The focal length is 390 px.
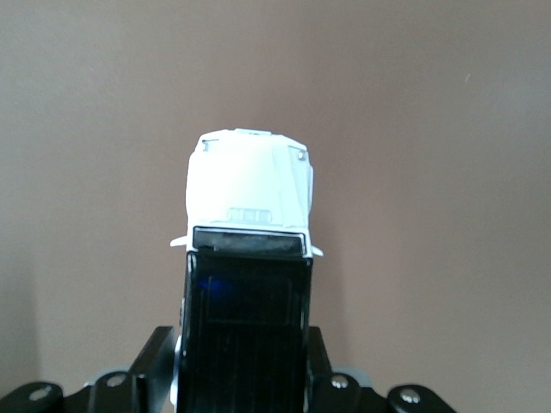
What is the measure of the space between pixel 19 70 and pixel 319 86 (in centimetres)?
20.3

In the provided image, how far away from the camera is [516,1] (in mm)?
310

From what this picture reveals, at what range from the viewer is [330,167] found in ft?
0.907

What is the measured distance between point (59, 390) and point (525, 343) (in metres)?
0.307

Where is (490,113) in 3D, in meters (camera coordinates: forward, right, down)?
(0.299, 0.163, -0.071)

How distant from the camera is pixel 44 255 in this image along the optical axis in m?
0.245

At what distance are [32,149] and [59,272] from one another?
0.083 metres

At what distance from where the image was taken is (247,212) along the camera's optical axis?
0.142 meters

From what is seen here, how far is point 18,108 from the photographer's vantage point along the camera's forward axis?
0.250 m

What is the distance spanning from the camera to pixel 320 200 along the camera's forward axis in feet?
0.897

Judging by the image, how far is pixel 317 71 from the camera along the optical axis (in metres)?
0.281

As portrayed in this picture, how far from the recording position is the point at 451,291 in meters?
0.283

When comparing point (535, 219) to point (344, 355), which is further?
point (535, 219)

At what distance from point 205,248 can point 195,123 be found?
0.507ft

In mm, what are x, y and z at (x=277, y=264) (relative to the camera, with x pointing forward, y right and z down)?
(132, 0, 20)

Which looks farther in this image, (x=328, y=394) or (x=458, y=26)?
(x=458, y=26)

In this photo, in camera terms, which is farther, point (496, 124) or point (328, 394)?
point (496, 124)

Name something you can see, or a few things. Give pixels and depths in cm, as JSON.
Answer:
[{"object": "white jeep toy", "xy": [251, 189], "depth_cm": 14.4}]
